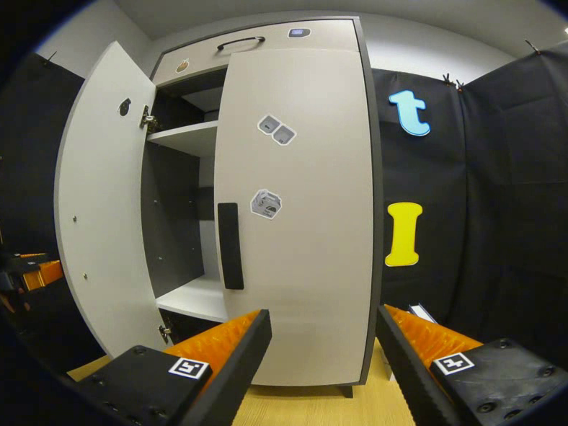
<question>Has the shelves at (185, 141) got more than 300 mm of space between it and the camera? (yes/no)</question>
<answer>yes</answer>
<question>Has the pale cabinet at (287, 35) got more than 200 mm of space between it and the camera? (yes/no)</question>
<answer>yes</answer>
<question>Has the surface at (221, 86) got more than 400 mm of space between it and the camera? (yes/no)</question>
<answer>yes</answer>
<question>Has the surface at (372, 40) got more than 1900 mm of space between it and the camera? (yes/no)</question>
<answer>no</answer>
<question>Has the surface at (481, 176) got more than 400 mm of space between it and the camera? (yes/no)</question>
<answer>yes</answer>
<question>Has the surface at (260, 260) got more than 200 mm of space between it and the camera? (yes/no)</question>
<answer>yes</answer>
